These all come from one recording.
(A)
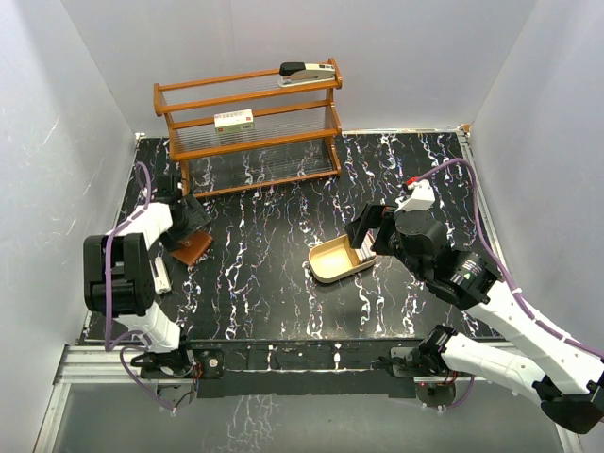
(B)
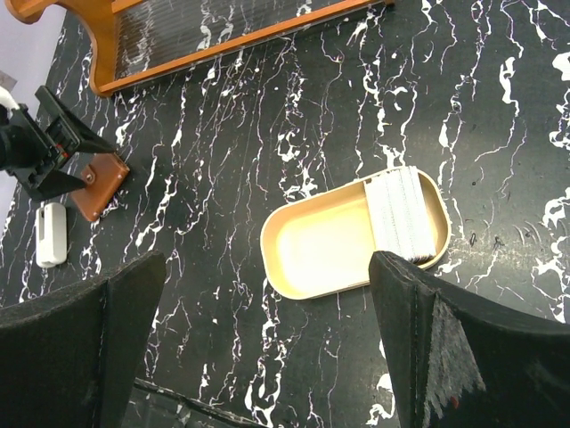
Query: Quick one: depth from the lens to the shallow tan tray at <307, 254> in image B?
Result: 405 mm
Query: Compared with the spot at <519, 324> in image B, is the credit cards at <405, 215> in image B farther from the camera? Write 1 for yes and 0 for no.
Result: 1
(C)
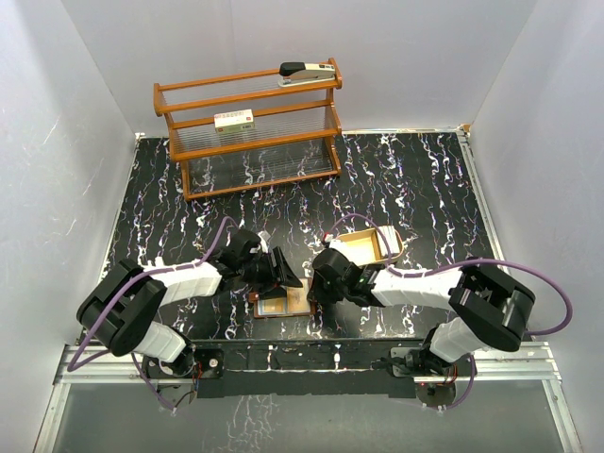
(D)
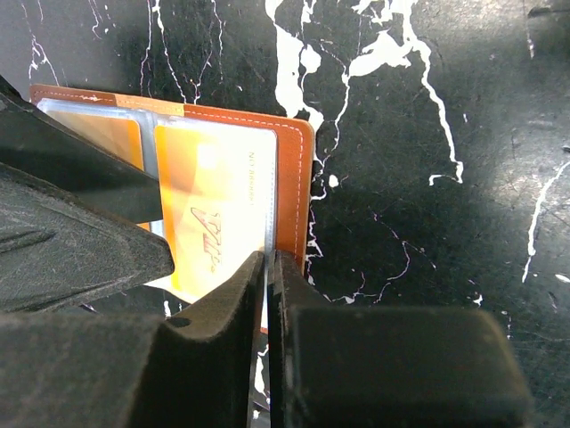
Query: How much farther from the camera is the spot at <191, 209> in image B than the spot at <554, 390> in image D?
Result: 367 mm
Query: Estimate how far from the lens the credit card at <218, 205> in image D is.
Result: 150 mm
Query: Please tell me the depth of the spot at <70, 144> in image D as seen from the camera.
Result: 148 mm
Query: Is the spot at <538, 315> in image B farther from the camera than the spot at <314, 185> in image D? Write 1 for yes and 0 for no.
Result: 1
